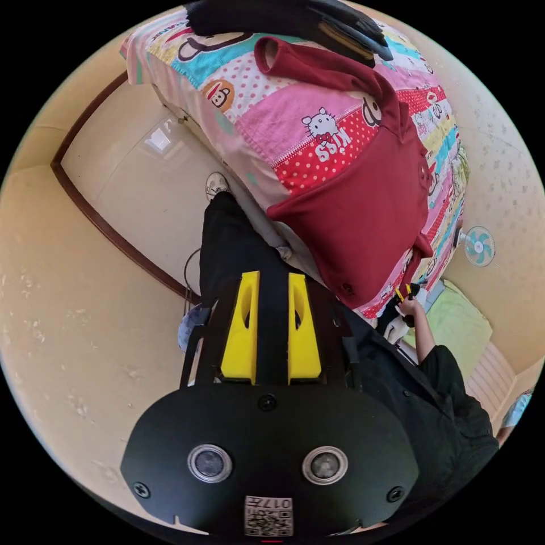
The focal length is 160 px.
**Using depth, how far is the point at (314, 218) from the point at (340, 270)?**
The distance of the point at (314, 218) from the point at (340, 270) is about 6.9 inches.

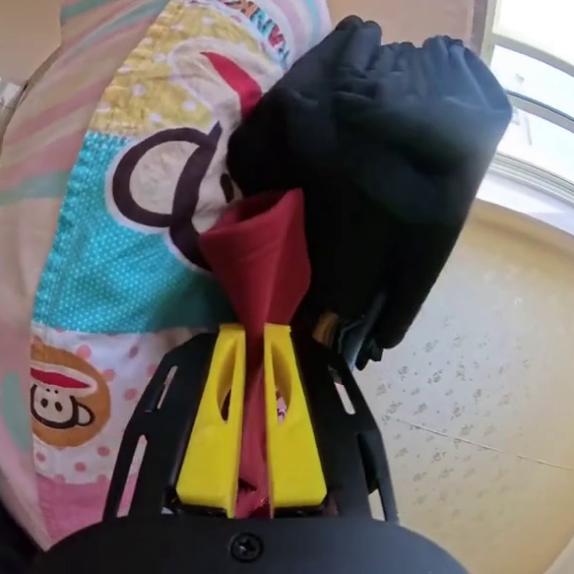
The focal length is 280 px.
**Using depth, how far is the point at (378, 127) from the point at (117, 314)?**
The distance of the point at (378, 127) from the point at (117, 314) is about 8.0 inches.

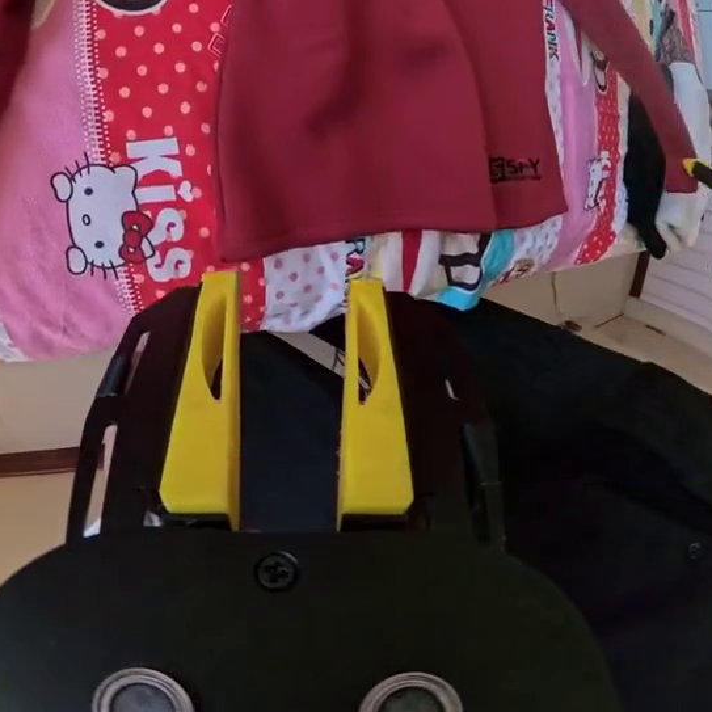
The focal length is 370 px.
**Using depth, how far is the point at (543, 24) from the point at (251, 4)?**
The distance of the point at (543, 24) from the point at (251, 4) is about 13.5 inches.

